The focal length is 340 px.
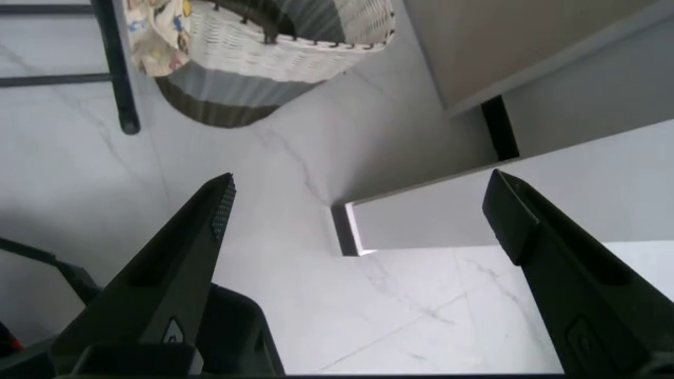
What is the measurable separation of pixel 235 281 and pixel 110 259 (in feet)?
0.933

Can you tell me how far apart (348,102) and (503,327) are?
3.237 feet

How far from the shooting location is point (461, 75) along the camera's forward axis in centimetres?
119.5

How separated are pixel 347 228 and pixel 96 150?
0.639 m

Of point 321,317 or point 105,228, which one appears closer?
point 105,228

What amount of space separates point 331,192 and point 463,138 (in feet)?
2.004

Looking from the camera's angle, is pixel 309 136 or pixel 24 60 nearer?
pixel 24 60

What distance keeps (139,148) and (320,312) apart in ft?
2.064

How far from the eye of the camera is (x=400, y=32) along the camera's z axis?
126.5cm

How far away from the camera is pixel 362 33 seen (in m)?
0.700

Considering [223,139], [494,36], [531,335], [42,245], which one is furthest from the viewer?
[531,335]

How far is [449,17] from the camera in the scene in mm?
1171

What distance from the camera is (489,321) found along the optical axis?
1218mm

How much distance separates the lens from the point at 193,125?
2.875 feet

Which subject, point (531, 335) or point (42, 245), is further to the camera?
point (531, 335)

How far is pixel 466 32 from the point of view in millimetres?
1142

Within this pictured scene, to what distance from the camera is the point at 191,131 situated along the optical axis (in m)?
0.873

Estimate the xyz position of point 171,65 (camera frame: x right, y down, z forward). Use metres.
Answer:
(-0.259, -0.193, 0.539)

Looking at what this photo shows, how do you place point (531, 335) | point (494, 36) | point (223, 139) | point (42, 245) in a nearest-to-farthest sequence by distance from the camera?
point (42, 245)
point (223, 139)
point (494, 36)
point (531, 335)

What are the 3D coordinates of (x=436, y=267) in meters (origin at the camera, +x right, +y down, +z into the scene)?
(0.341, 0.269, 1.149)

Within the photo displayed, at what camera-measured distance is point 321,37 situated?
0.808 meters

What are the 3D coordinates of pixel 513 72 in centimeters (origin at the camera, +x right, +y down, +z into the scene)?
(55.4, -35.9, 105.7)

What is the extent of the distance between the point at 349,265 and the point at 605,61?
35.85 inches
